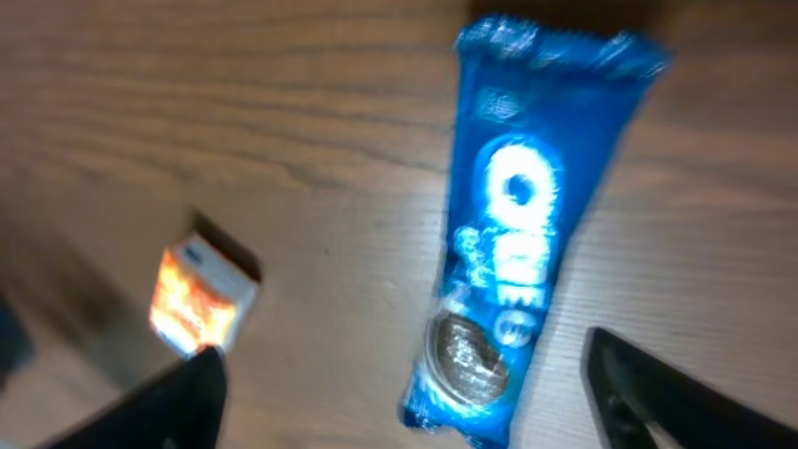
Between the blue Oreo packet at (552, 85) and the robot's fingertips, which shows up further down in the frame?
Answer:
the robot's fingertips
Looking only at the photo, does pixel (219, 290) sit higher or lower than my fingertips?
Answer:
higher
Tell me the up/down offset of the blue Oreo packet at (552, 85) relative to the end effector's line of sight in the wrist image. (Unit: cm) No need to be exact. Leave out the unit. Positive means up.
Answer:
6
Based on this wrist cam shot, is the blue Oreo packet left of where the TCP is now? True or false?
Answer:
false
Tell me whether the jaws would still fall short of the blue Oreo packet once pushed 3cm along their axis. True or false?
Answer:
true
